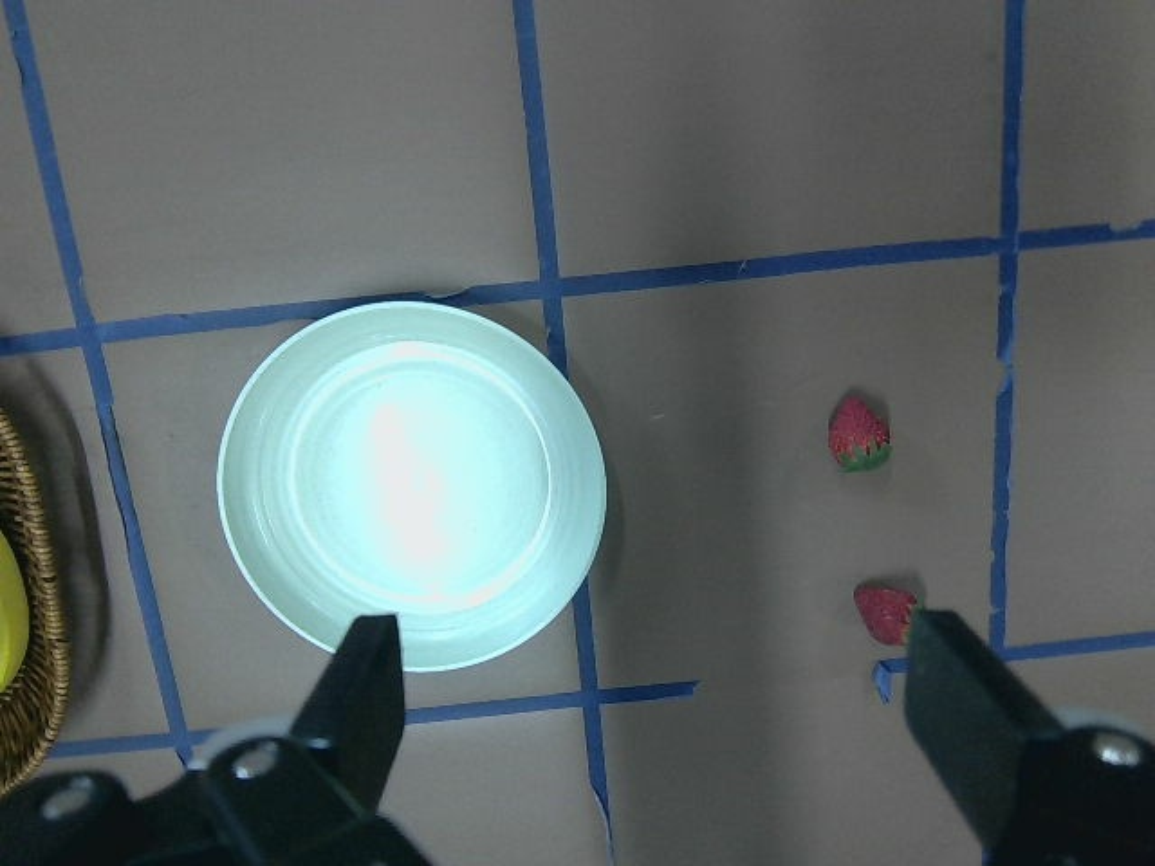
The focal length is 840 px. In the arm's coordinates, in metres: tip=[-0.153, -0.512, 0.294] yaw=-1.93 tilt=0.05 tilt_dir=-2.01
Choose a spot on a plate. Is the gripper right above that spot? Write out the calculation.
Plate: pixel (410, 469)
Spot straight below the gripper: (597, 386)
Gap right in the image ≈ -0.101 m
Gap up in the image ≈ -0.042 m
Image right, in the arm's axes = (cos(yaw), sin(yaw)) = (cos(-1.93), sin(-1.93)) = (-0.352, -0.936)
Image up, in the arm's axes = (-sin(yaw), cos(yaw)) = (0.936, -0.352)
Move = gap right · image right + gap up · image up = -0.101 · (-0.352, -0.936) + (-0.042) · (0.936, -0.352) = (-0.004, 0.109) m
New position = tip + move = (-0.153, -0.512) + (-0.004, 0.109) = (-0.157, -0.403) m
Distance to move = √((-0.004)² + 0.109²) = 0.109 m
Lined up (within 0.02 m)? 0.109 ≥ 0.02, so no
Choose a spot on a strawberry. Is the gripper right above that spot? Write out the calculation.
Strawberry: pixel (859, 433)
Spot straight below the gripper: (597, 386)
Gap right in the image ≈ 0.135 m
Gap up in the image ≈ -0.025 m
Image right, in the arm's axes = (cos(yaw), sin(yaw)) = (cos(-1.93), sin(-1.93)) = (-0.352, -0.936)
Image up, in the arm's axes = (-sin(yaw), cos(yaw)) = (0.936, -0.352)
Move = gap right · image right + gap up · image up = 0.135 · (-0.352, -0.936) + (-0.025) · (0.936, -0.352) = (-0.071, -0.118) m
New position = tip + move = (-0.153, -0.512) + (-0.071, -0.118) = (-0.224, -0.630) m
Distance to move = √((-0.071)² + (-0.118)²) = 0.138 m
Lined up (within 0.02 m)? 0.138 ≥ 0.02, so no
